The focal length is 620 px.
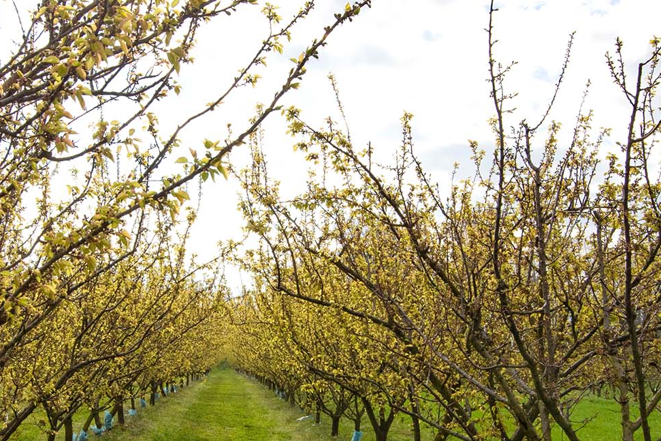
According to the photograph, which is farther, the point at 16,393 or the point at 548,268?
the point at 16,393

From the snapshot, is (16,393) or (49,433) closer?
(16,393)

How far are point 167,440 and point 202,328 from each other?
1135cm

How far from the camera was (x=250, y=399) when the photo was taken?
123ft

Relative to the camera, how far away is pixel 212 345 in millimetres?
39083

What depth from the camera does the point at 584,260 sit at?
7241 mm

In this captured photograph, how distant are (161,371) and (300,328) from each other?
11779 mm

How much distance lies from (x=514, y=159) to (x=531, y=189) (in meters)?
1.04

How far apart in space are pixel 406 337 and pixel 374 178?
6.12ft

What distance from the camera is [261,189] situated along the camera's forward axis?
22.5ft

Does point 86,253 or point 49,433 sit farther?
point 49,433

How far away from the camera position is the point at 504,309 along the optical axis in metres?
5.06

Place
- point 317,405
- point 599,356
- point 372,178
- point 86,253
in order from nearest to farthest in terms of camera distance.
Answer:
point 86,253, point 372,178, point 599,356, point 317,405

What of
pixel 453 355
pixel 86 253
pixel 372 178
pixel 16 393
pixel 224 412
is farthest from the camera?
pixel 224 412

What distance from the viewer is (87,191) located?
5.62 metres

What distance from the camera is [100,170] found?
5.95 meters

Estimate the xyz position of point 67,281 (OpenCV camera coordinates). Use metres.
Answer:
(-1.89, 0.44, 4.28)

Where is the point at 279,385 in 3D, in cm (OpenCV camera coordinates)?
(-299, 956, 3479)

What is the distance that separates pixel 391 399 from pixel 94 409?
870cm

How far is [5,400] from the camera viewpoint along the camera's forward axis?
33.9 ft

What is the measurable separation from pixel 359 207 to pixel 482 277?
1756 mm

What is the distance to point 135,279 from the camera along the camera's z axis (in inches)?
368

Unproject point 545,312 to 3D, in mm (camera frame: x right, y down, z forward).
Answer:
(1701, 763, 5121)
